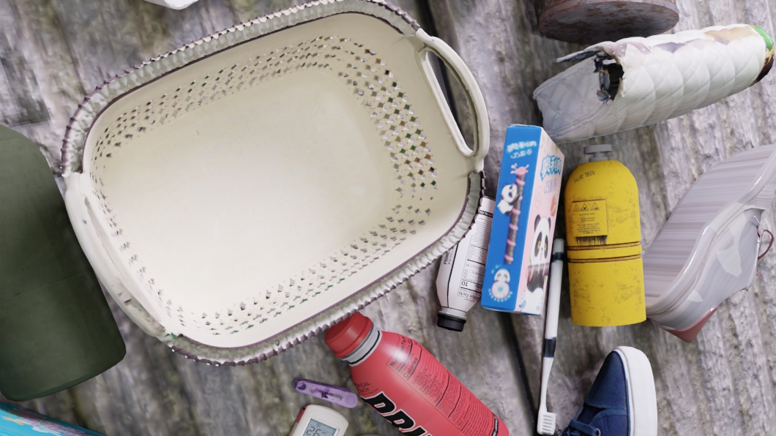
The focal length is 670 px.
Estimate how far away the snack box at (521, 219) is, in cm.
58.3
